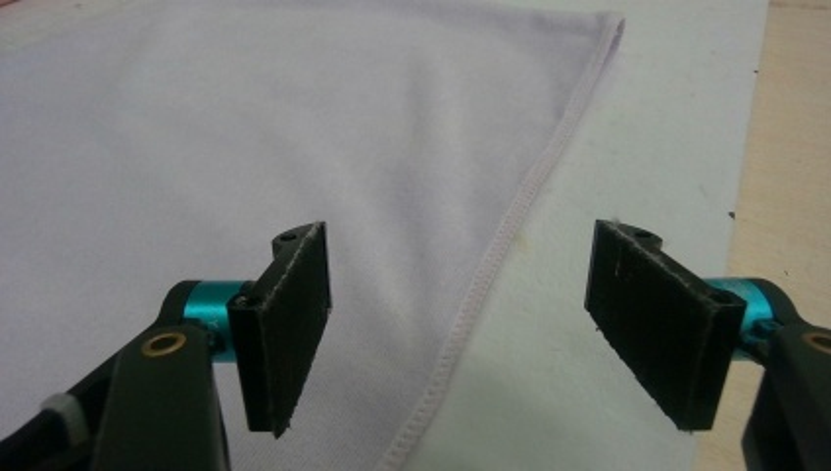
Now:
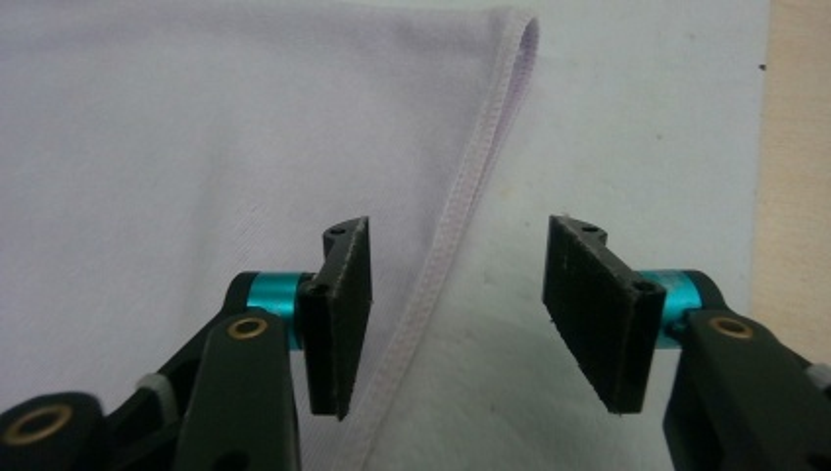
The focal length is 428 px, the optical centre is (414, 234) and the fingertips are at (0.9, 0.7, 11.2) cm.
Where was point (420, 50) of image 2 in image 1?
[549, 31]
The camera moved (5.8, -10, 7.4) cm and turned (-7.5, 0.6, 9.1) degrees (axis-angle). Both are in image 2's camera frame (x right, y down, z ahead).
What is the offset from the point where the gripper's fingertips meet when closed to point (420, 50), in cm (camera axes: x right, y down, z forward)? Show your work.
In image 1: (549, 31)
Lens distortion: small
With the camera's turn undone = (549, 31) rotated by (7.5, -0.6, -9.1) degrees = (514, -62)
Parallax in y = -62 − 50 = -112 px
Pixels from centre = -62 − 234 = -296 px
Depth = (focal length × move down − pixels from centre × move ahead) ÷ parallax = (428 × (-10) − (-296) × 7.4) ÷ (-112) = (-4280 − (-2190.4)) ÷ (-112) = -2089.6 ÷ (-112) = 18.7 cm
Right of the camera = (x − centre x) × depth ÷ focal length = (420 − 414) × 18.7 ÷ 428 = 0.3 cm
Down from the camera = (y − centre y) × depth ÷ focal length = (50 − 234) × 18.7 ÷ 428 = -8.0 cm
Offset = (right, down, depth) − fingertips = (0.3, -8.0, 18.7) − (0.9, 0.7, 11.2) = (-0.6, -8.7, 7.5) cm
Between the fingers? no
